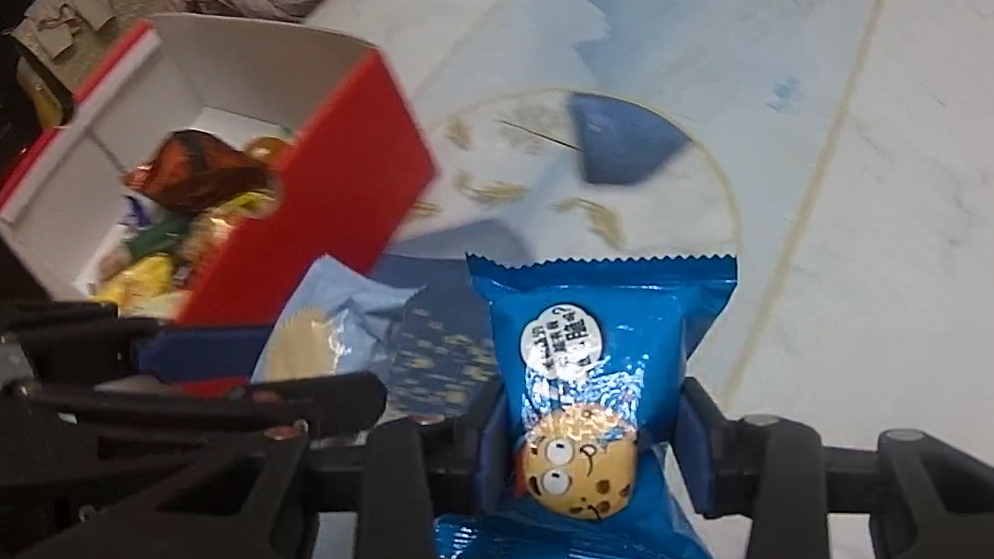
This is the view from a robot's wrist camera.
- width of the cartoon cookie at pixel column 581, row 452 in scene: 23 mm.
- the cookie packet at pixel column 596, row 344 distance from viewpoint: 136 mm.
